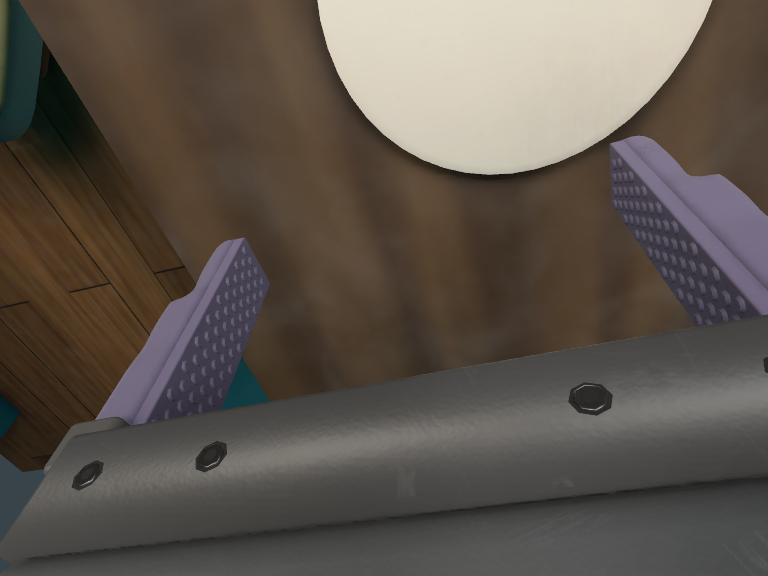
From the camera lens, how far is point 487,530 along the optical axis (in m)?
0.048

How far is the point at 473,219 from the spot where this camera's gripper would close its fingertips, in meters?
0.041

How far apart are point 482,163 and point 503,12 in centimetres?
4.5

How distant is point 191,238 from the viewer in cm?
19.6

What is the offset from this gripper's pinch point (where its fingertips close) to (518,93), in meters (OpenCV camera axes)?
(0.030, -0.039, 0.000)

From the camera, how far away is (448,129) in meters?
0.159

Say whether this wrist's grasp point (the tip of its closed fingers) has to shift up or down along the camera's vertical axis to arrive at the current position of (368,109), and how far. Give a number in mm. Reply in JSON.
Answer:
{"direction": "up", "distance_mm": 37}

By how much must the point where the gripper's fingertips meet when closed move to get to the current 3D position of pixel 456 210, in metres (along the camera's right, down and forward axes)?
(0.016, -0.008, 0.032)

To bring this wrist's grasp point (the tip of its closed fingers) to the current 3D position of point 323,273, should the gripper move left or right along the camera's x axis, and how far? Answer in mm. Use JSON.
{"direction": "left", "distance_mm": 37}

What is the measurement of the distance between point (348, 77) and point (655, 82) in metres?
0.093

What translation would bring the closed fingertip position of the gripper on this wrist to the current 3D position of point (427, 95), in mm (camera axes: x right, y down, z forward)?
(2, -40, 2)

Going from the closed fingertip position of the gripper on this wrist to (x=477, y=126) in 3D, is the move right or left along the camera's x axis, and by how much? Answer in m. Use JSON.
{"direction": "right", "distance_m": 0.019}

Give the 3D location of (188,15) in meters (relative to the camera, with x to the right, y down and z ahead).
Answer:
(-0.059, -0.083, 0.148)

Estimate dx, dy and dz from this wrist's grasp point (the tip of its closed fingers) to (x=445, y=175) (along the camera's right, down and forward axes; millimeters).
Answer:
(11, -20, 24)

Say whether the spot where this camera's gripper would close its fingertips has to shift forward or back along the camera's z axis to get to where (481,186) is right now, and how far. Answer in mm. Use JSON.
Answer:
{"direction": "forward", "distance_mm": 25}

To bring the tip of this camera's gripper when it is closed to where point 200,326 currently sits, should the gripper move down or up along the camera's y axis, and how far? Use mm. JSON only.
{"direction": "down", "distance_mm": 30}

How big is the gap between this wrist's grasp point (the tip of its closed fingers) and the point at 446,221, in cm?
3.7

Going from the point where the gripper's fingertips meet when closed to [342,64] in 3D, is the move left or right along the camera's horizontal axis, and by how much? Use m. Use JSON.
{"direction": "left", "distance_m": 0.024}

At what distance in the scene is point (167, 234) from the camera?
0.196 meters

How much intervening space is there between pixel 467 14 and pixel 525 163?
0.050 meters
